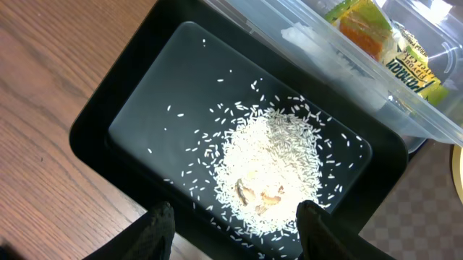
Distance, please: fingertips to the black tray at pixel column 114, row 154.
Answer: 20.8 cm.
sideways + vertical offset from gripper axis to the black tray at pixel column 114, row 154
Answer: 13.0 cm left, 6.4 cm down.
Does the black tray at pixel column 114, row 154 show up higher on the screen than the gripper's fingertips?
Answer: Yes.
